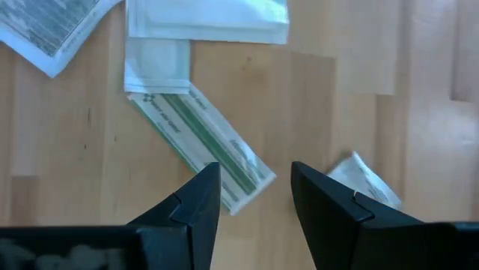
- Should the gripper go up or down in the frame to approach the white packet at column 206, row 21?
- up
- The green-striped strip at column 202, row 144 stays where it is. Does the white packet at column 206, row 21 need to move up or down in the image to get there?
- down
- Which lateral direction increases the gripper's distance from the green-striped strip at column 202, row 144?
- right
